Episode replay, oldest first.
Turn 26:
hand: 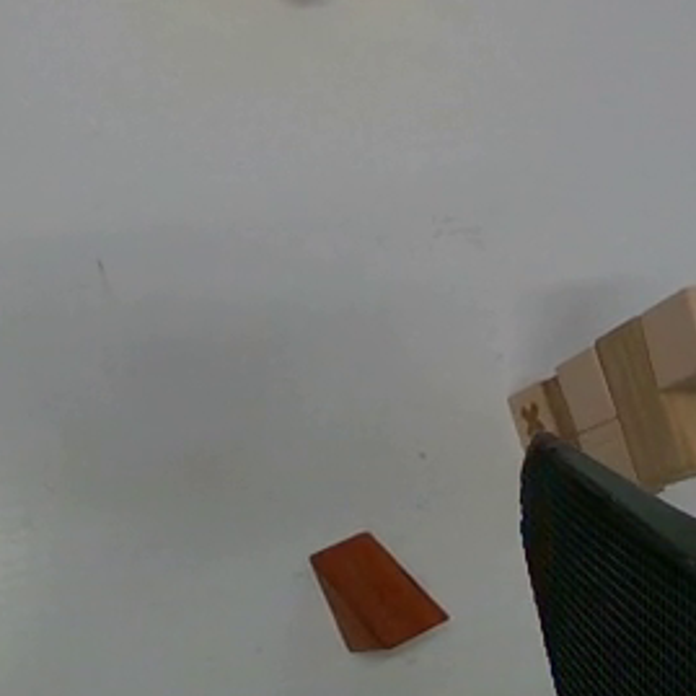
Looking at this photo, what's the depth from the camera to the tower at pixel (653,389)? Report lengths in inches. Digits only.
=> 14.7
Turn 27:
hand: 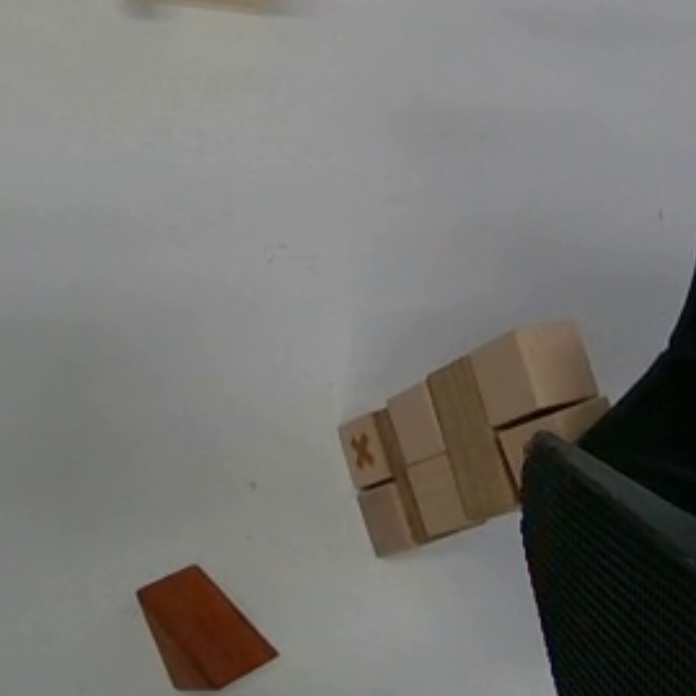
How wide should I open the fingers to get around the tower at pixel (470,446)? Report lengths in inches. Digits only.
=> 2.4
